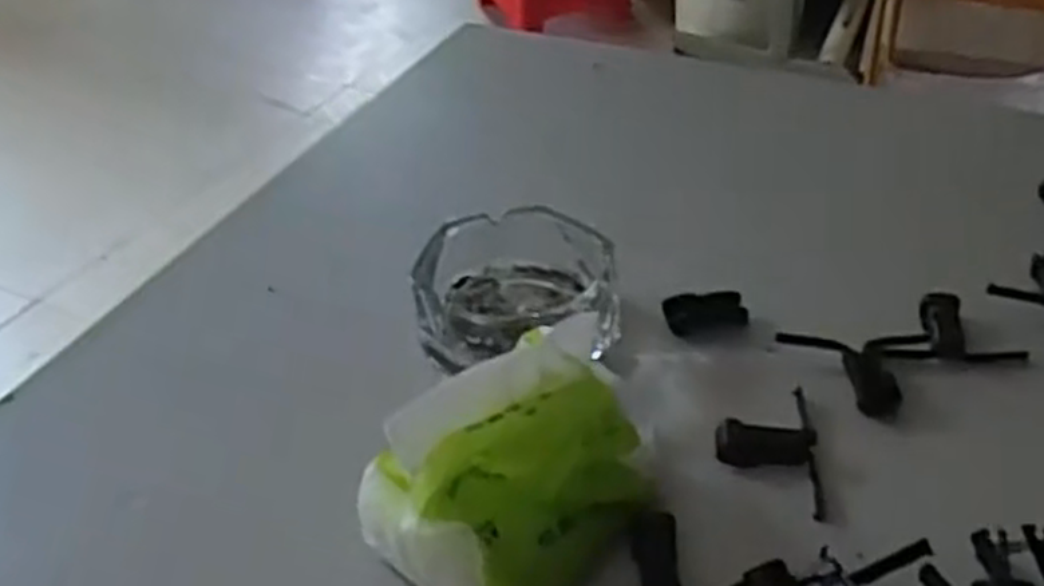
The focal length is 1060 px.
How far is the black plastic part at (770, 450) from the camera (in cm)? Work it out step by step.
Edges: (717, 426), (823, 520)
Real size ≈ 7.0 cm
Size in the image = √((823 − 717)² + (520 − 426)²) = 142 px
Distance = focal length × real size / size in the image = 1060 × 7.0 / 142 = 52.3 cm
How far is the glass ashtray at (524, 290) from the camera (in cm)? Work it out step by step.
Edges: (411, 289), (616, 289)
Real size ≈ 11.7 cm
Size in the image = 616 − 411 = 205 px
Distance = focal length × real size / size in the image = 1060 × 11.7 / 205 = 60.5 cm
